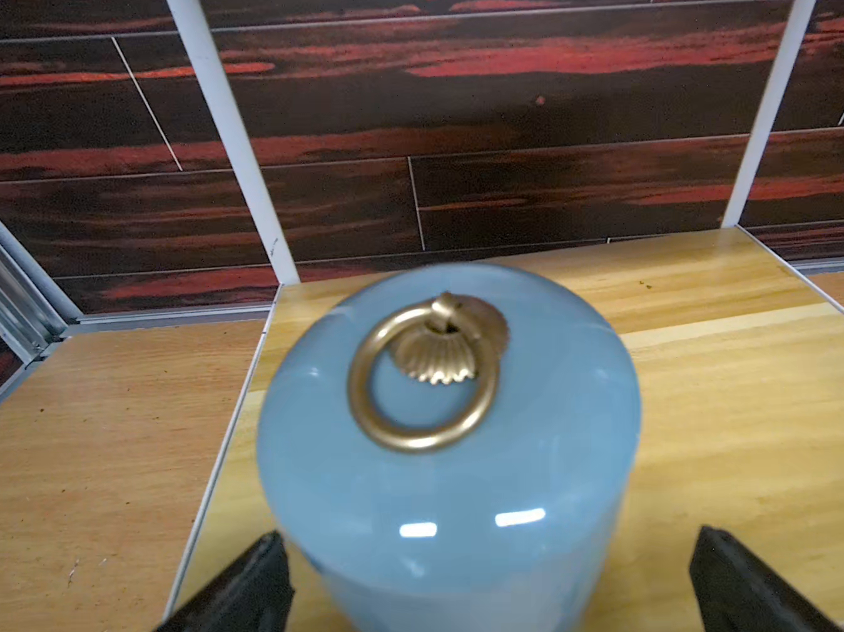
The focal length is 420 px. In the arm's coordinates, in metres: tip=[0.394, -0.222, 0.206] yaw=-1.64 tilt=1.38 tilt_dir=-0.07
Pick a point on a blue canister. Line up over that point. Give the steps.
Blue canister: pixel (452, 408)
Where the gripper would land: (486, 551)
Gap right in the picture ≈ -0.005 m
Gap up in the picture ≈ -0.001 m
Picture right, in the arm's axes = (cos(yaw), sin(yaw)) = (cos(-1.64), sin(-1.64)) = (-0.069, -0.998)
Picture up, in the arm's axes = (-sin(yaw), cos(yaw)) = (0.998, -0.069)
Move = gap right × picture right + gap up × picture up = -0.005 × (-0.069, -0.998) + (-0.001) × (0.998, -0.069) = (-0.001, 0.005) m
New position = tip + move = (0.394, -0.222) + (-0.001, 0.005) = (0.393, -0.217) m
Length of the move = √((-0.001)² + 0.005²) = 0.005 m
Lined up to begin with (within 0.02 m)? 0.005 < 0.02, so yes
